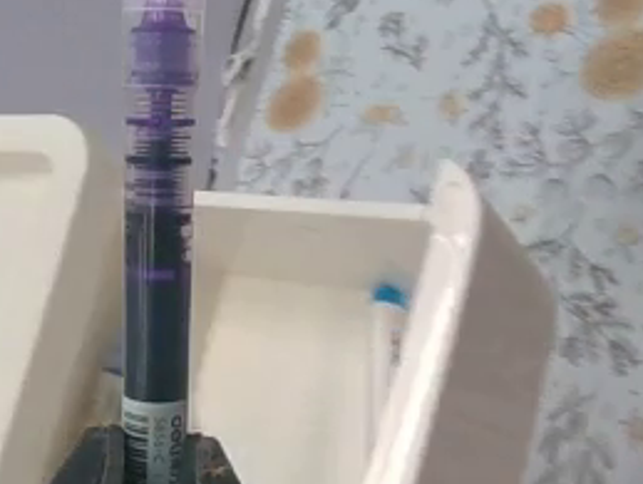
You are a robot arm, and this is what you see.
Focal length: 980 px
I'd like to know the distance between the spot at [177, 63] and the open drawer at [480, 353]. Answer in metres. Just about 0.166 meters.
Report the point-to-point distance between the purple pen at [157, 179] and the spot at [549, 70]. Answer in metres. They're about 0.450 meters apart.
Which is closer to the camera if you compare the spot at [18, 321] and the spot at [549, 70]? The spot at [18, 321] is nearer the lens.
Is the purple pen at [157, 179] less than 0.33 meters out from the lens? yes
